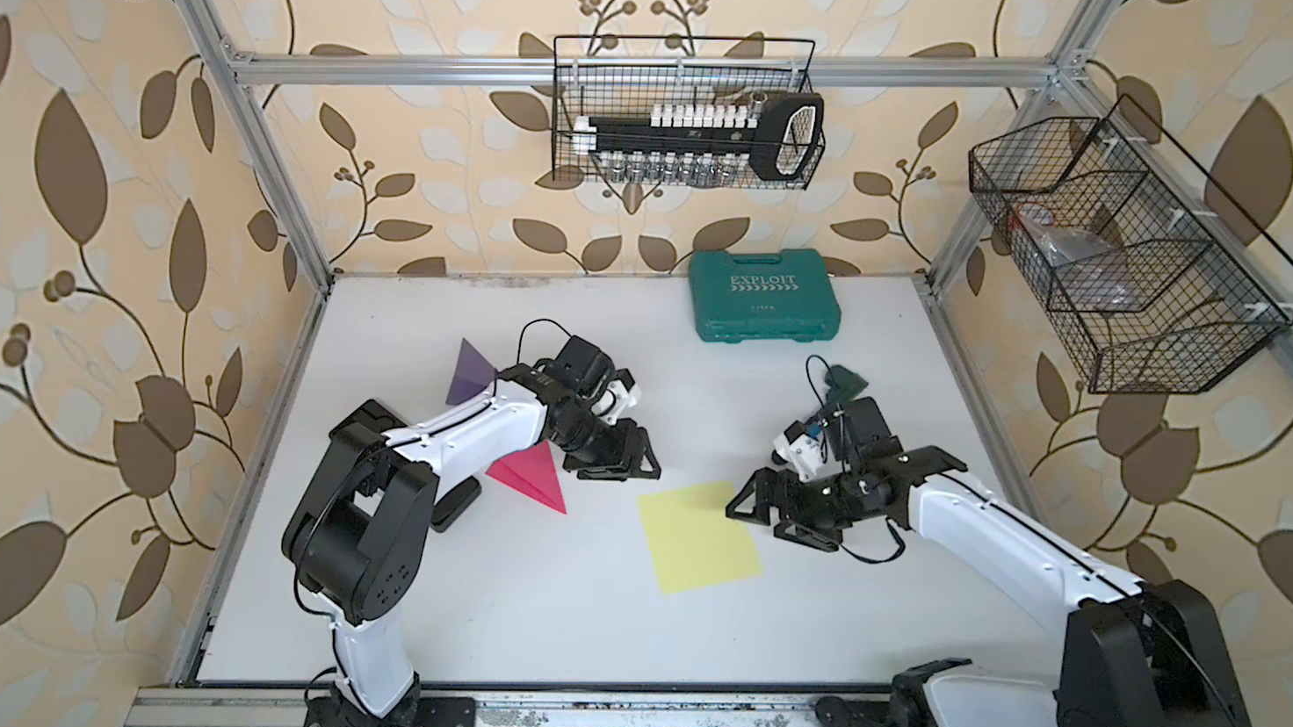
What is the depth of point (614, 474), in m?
0.79
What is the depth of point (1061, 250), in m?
0.74
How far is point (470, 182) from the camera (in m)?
1.11
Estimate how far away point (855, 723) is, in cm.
74.4
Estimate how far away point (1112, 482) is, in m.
0.85
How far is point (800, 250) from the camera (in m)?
1.22
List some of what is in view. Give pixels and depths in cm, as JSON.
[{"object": "green tool case", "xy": [763, 293], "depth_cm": 113.8}, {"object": "black socket holder tool", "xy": [772, 136], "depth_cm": 85.5}, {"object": "plastic bag in basket", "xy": [1087, 270], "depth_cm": 71.1}]
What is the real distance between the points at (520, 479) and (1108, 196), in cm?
85.4
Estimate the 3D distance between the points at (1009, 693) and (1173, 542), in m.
0.41
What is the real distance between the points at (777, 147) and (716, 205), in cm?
27.0
